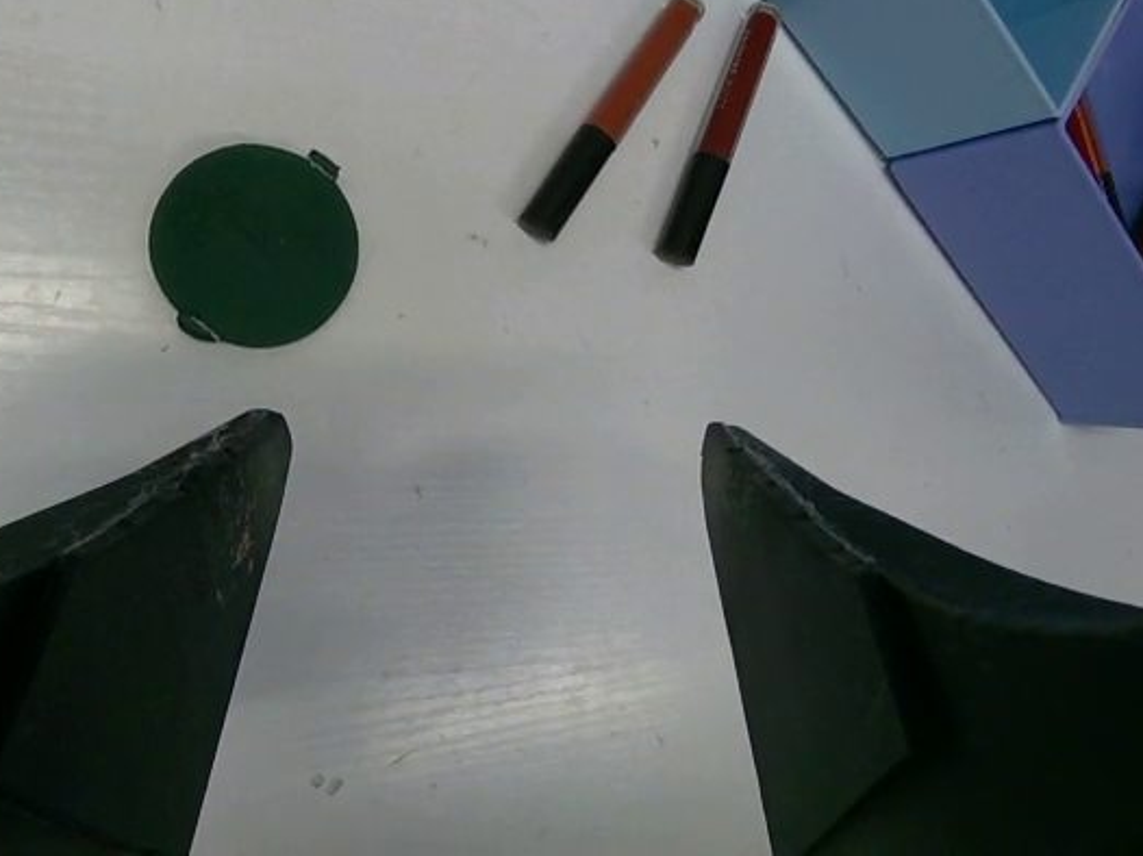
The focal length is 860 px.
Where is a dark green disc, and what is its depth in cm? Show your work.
Position in the image: (257, 240)
Edge pixels: (148, 245), (357, 245)
Apparent size = 357 - 148 = 209 px
Real size ≈ 5.3 cm
Depth = focal length × real size / apparent size = 860 × 5.3 / 209 = 21.8 cm
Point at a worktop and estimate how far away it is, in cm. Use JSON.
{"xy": [483, 685], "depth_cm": 25.6}
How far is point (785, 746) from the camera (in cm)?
10.1
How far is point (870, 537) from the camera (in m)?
0.091
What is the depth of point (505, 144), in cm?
26.5
